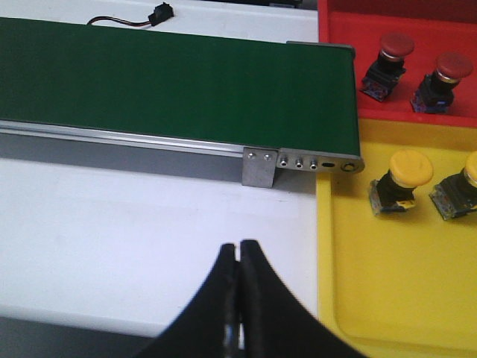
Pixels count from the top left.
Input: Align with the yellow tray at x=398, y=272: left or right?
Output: right
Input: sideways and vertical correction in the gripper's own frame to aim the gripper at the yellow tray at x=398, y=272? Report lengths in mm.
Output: right: 150 mm; down: 143 mm
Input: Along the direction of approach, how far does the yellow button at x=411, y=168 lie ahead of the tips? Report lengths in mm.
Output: around 208 mm
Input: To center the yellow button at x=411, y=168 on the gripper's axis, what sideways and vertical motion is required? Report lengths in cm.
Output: right: 14.9 cm; down: 4.1 cm
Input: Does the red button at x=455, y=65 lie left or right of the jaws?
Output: right
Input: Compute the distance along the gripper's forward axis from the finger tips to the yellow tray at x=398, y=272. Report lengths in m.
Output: around 0.199 m
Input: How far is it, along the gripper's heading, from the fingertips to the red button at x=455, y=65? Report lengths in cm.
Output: around 31.0 cm
